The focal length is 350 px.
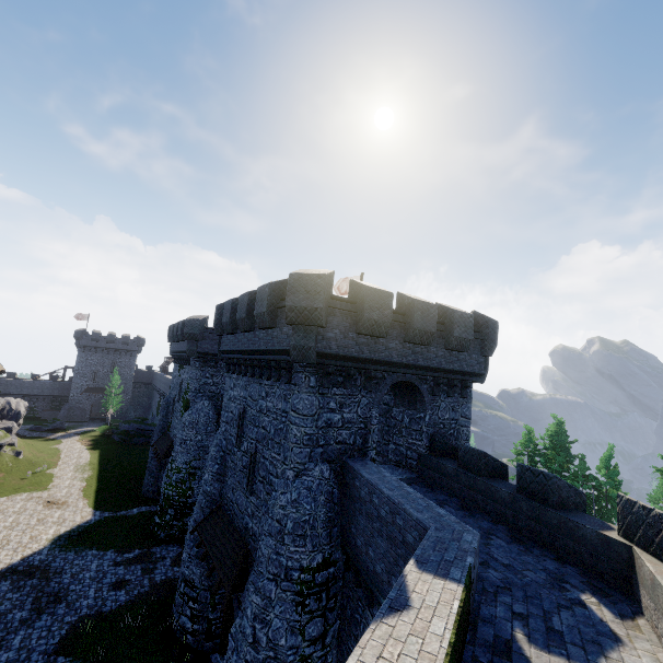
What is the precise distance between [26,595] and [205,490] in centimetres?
1118

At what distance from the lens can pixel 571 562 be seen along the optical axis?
349 inches

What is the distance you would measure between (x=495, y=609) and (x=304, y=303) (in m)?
9.25

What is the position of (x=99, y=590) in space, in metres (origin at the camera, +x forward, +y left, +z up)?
(20.08, 13.36, -14.94)

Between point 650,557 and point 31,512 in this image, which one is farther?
point 31,512

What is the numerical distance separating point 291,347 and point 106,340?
7035 cm

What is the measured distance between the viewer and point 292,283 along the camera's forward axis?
1231cm

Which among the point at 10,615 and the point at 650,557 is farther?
the point at 10,615

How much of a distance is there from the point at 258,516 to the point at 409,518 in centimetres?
783

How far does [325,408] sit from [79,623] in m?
17.6

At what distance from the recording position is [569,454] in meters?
41.8

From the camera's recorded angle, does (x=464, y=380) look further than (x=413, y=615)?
Yes

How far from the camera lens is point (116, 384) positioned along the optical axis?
63.3m

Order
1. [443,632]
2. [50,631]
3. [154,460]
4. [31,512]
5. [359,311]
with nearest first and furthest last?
[443,632] < [359,311] < [50,631] < [31,512] < [154,460]

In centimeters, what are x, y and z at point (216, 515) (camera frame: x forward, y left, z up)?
(1721, 568, -914)

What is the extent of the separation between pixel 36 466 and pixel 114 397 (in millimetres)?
24807

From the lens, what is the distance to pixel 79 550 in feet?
77.8

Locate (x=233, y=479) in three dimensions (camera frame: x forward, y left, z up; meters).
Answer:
(17.07, 4.77, -7.29)

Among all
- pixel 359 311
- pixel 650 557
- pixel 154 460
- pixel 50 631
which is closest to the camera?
pixel 650 557

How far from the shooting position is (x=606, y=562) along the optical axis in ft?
26.7

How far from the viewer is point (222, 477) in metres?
18.4

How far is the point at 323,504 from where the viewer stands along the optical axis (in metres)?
12.2

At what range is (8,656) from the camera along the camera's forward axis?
599 inches
